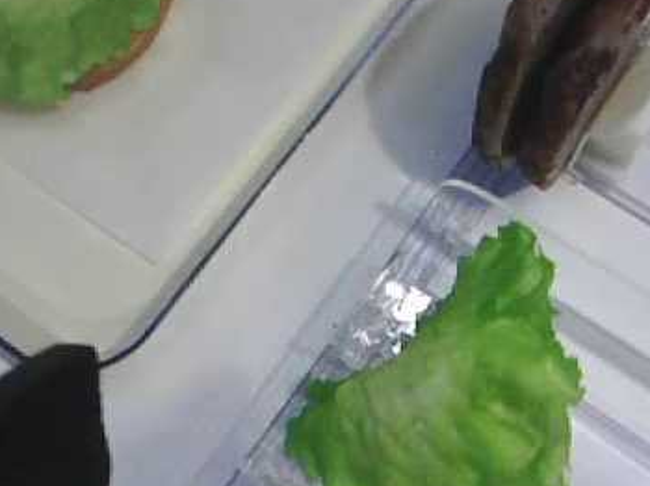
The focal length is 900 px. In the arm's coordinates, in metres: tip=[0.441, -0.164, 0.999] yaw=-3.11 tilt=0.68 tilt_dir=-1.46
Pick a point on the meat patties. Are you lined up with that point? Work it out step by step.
Meat patties: pixel (574, 38)
Going straight down, the gripper lands at: (456, 444)
Gap right in the picture ≈ 0.036 m
Gap up in the picture ≈ 0.112 m
Picture right, in the arm's axes = (cos(yaw), sin(yaw)) = (cos(-3.11), sin(-3.11)) = (-1.000, -0.032)
Picture up, in the arm's axes = (-sin(yaw), cos(yaw)) = (0.032, -1.000)
Move = gap right × picture right + gap up × picture up = 0.036 × (-1.000, -0.032) + 0.112 × (0.032, -1.000) = (-0.032, -0.113) m
New position = tip + move = (0.441, -0.164) + (-0.032, -0.113) = (0.409, -0.277) m
Length of the move = √((-0.032)² + (-0.113)²) = 0.117 m
Lined up (within 0.02 m)? 0.117 ≥ 0.02, so no
